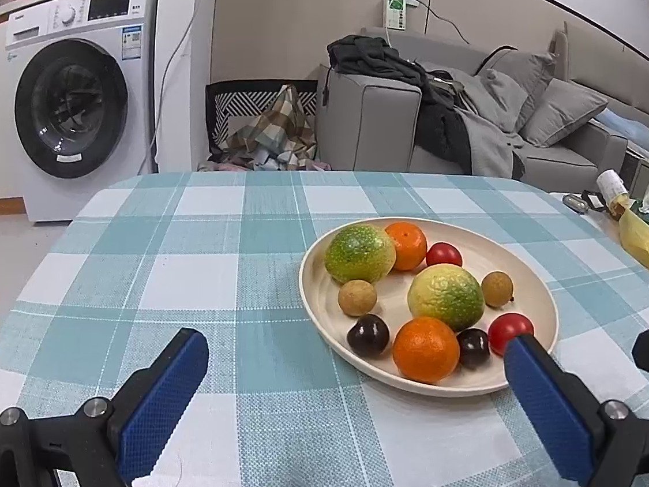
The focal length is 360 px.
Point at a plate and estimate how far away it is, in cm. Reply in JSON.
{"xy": [484, 256], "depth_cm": 31.6}
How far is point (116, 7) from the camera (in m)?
0.742
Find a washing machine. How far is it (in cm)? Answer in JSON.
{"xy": [77, 53], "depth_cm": 74.6}
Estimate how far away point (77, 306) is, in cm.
20.6
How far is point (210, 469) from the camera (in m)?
0.135
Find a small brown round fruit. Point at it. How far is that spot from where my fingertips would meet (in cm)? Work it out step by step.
Where the fingertips would meet: at (354, 321), depth ~ 13.1 cm
Small brown round fruit: at (356, 295), depth ~ 23.6 cm
Forward = object depth - fingertip depth = 23.6 - 13.1 = 10.5 cm
Right of the fingertips ~ 0.2 cm
Down from the fingertips ~ 1.0 cm
Total distance = sqrt(forward**2 + right**2 + down**2) = sqrt(10.5**2 + 0.2**2 + 1.0**2) = 10.5 cm
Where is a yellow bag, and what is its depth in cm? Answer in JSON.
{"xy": [641, 240], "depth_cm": 52.9}
